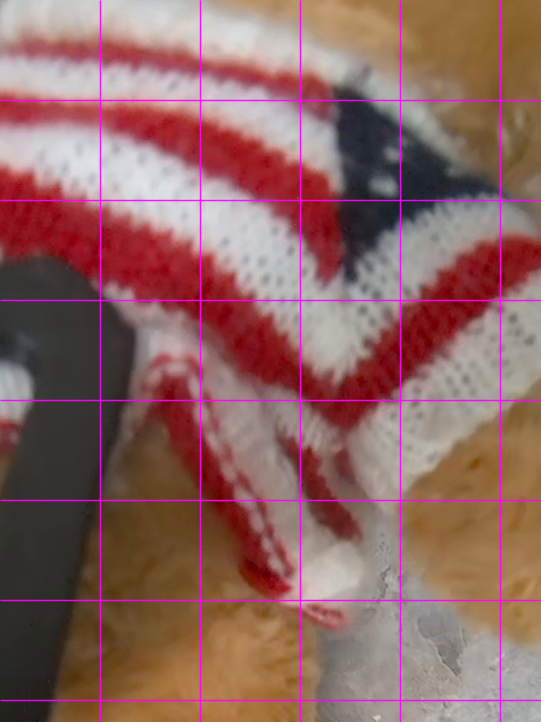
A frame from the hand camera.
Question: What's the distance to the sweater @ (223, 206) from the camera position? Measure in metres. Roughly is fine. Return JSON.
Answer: {"result_m": 0.09}

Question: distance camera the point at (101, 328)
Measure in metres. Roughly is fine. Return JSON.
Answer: {"result_m": 0.09}

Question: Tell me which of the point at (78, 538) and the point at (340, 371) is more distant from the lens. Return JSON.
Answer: {"result": "point at (340, 371)"}

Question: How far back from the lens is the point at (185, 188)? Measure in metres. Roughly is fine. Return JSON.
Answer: {"result_m": 0.09}

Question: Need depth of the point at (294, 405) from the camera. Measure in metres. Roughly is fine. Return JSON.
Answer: {"result_m": 0.09}

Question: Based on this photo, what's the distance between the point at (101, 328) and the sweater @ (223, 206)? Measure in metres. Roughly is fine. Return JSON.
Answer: {"result_m": 0.02}

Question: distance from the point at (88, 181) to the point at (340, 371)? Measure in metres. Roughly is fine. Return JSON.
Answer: {"result_m": 0.04}

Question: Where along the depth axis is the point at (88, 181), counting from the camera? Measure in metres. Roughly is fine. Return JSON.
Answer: {"result_m": 0.09}

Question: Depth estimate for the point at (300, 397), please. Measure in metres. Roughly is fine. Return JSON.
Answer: {"result_m": 0.09}

